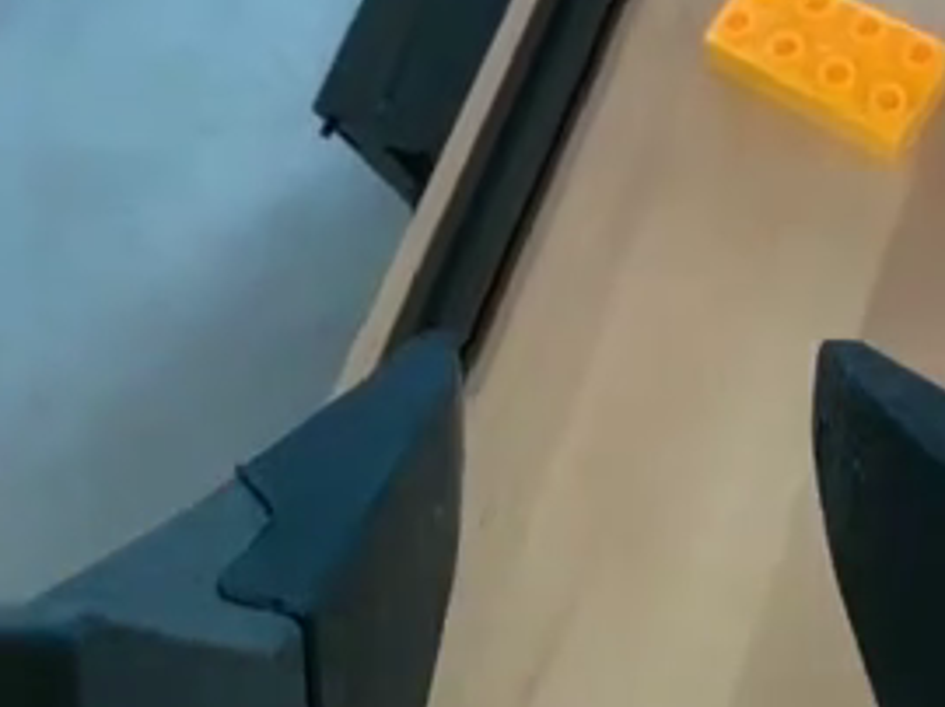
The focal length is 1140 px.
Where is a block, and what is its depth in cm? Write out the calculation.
Pixel: (813, 47)
Edge pixels: (724, 5), (931, 108)
Span in the image = √((931 - 724)² + (108 - 5)²) = 231 px
Actual span ≈ 6.8 cm
Distance = focal length · actual span / span in the image = 1140 · 6.8 / 231 = 33.6 cm
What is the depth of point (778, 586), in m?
0.291
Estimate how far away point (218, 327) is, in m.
1.271
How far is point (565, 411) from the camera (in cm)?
32.3
